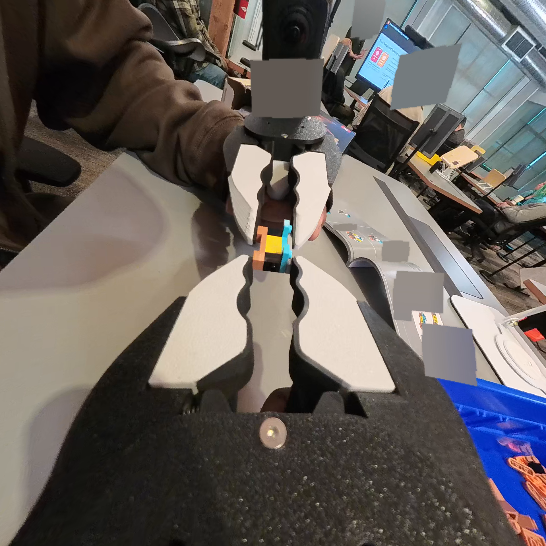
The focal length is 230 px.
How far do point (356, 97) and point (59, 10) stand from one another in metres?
4.468

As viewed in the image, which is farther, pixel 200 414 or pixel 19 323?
pixel 19 323

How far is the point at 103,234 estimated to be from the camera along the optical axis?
0.207 m

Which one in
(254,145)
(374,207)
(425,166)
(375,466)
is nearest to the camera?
(375,466)

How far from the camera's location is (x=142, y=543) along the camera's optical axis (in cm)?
3.6

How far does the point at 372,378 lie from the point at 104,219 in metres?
0.254

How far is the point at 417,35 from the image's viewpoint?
4.242m

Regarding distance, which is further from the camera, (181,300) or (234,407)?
(234,407)

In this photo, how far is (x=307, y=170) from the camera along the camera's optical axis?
0.174 meters

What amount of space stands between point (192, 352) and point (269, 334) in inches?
5.82

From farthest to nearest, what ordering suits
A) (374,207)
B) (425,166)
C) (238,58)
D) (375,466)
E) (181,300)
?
1. (425,166)
2. (238,58)
3. (374,207)
4. (181,300)
5. (375,466)

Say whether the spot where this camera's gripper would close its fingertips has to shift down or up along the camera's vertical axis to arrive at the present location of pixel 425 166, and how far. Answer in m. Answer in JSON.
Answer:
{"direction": "up", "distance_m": 1.145}

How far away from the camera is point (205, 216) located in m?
0.280

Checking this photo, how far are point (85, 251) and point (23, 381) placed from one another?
10.1cm

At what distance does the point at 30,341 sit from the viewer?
0.140 meters

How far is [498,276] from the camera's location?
11.243ft

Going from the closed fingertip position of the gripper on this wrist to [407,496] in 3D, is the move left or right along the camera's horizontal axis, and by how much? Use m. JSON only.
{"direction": "right", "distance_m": 0.025}

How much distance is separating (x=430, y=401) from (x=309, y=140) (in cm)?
19.3

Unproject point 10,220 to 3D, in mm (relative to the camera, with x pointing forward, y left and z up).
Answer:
(214, 245, 49)

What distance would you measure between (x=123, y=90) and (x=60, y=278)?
0.765ft

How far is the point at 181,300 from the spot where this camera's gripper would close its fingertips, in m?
0.067

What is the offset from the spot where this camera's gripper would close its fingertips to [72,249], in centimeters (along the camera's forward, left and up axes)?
(4.2, 16.2, 1.1)

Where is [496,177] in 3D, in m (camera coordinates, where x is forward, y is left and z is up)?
(3.702, -3.619, 1.537)

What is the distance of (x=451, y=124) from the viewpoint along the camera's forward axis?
1.667 metres

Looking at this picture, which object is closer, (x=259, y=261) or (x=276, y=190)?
(x=259, y=261)

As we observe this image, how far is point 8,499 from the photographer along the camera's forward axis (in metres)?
0.103

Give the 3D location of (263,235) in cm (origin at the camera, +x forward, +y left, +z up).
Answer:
(14.2, 0.6, 2.4)
